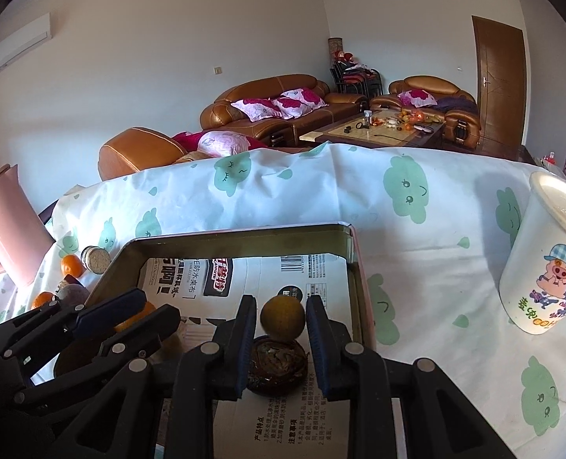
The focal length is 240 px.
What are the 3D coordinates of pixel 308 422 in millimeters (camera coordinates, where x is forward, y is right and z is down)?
(98, 15, 104)

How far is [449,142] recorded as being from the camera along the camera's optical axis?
231.6 cm

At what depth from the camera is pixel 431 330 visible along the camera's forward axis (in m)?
0.13

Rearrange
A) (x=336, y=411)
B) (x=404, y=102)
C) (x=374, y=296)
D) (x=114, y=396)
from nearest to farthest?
1. (x=114, y=396)
2. (x=336, y=411)
3. (x=374, y=296)
4. (x=404, y=102)

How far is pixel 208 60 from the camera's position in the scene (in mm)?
2144

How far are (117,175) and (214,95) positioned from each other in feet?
5.62

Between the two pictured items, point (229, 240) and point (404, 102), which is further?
point (404, 102)

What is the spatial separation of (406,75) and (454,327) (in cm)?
426.4

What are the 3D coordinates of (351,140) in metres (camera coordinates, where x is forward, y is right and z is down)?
(1.384, 0.428, -0.560)

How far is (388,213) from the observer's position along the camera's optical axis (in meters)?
0.20

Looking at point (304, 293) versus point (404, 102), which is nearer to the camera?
point (304, 293)

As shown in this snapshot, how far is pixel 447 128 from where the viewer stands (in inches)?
88.28

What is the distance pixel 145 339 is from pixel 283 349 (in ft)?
0.24

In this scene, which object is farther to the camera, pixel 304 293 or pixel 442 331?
pixel 304 293

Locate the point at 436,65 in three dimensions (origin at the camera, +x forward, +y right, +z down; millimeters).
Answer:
(2487, 2381, -2590)

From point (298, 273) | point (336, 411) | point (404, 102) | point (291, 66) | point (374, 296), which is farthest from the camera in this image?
point (291, 66)

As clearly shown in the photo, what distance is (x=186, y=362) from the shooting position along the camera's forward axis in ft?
0.22

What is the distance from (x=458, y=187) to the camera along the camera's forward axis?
18.1cm

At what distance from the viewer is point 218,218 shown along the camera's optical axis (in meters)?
0.24

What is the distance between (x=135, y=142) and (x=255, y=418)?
135.6cm

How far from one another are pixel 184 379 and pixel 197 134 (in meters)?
1.50

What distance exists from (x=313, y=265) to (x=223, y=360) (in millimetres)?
126

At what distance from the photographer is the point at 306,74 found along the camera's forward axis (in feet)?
10.05
